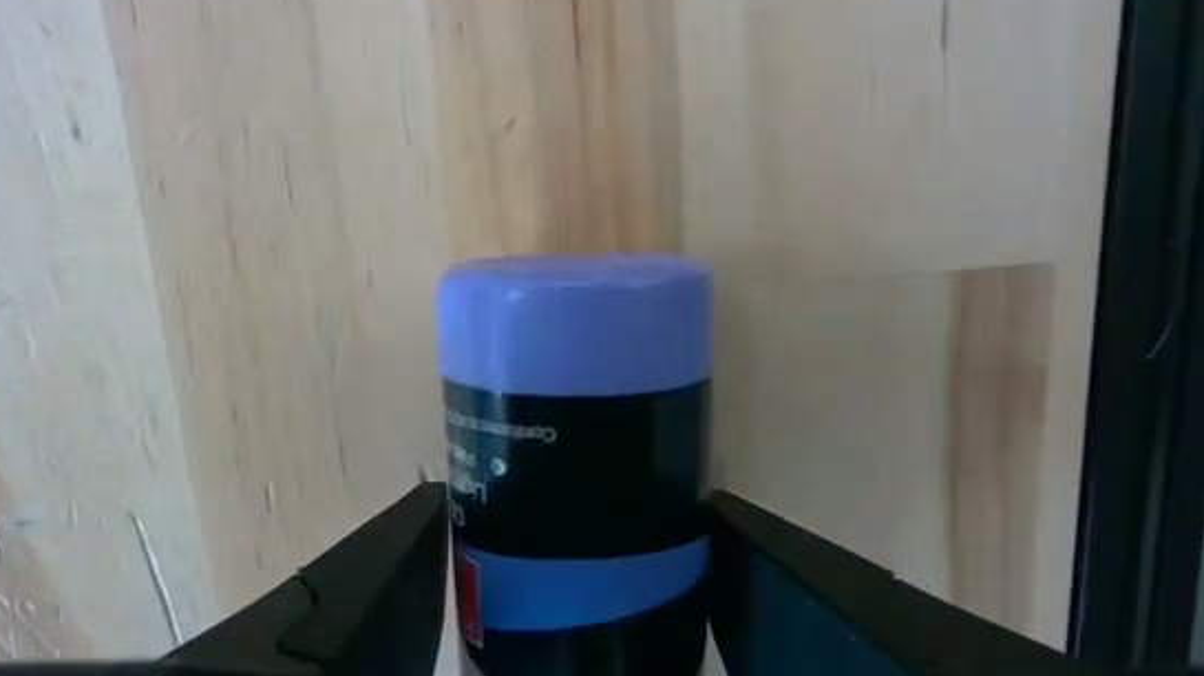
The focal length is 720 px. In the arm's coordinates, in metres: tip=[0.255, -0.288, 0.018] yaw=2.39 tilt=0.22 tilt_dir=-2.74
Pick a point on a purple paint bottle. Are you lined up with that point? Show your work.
Purple paint bottle: pixel (573, 429)
Where the gripper would land: (574, 515)
Gap right in the image ≈ -0.004 m
Gap up in the image ≈ 0.019 m
Image right, in the arm's axes = (cos(yaw), sin(yaw)) = (cos(2.39), sin(2.39)) = (-0.731, 0.683)
Image up, in the arm's axes = (-sin(yaw), cos(yaw)) = (-0.683, -0.731)
Move = gap right × image right + gap up × image up = -0.004 × (-0.731, 0.683) + 0.019 × (-0.683, -0.731) = (-0.010, -0.017) m
Goal = tip + move = (0.255, -0.288) + (-0.010, -0.017) = (0.245, -0.305) m
Distance to move = √((-0.010)² + (-0.017)²) = 0.01972 m
Lined up (within 0.02 m)? 0.01972 < 0.02, so yes
